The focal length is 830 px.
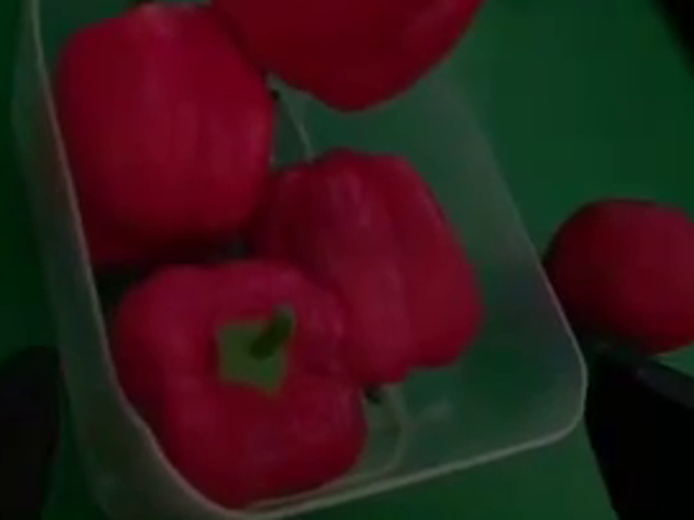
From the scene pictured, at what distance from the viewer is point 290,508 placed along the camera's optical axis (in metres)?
0.19

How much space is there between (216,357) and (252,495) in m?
0.04

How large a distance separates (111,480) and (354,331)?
0.08 m

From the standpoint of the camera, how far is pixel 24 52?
24.9 centimetres

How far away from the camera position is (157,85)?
23.5cm

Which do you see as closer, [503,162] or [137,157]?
[137,157]

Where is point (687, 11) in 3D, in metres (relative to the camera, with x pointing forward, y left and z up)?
(0.572, -0.223, 0.165)

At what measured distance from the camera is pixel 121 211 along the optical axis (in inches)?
9.23

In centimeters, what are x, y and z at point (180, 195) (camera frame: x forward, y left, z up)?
(23.6, 4.9, 1.9)

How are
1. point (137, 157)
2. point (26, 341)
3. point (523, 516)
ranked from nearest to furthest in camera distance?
point (137, 157)
point (26, 341)
point (523, 516)

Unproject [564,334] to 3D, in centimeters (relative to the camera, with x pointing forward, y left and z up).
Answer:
(26.1, -6.5, -2.2)

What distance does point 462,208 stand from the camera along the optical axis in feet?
0.94

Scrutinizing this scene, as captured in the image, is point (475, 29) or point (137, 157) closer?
point (137, 157)

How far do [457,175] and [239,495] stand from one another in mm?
138

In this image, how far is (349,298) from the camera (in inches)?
9.65

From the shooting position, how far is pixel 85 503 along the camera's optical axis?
24.5cm

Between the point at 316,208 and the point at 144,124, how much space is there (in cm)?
5.7

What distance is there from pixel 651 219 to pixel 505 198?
0.343 feet

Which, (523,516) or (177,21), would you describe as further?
(523,516)

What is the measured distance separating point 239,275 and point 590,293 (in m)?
0.18

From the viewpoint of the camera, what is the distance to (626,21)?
1.782 feet

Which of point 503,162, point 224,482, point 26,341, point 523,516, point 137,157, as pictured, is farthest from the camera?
point 503,162

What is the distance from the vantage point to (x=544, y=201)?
0.42m
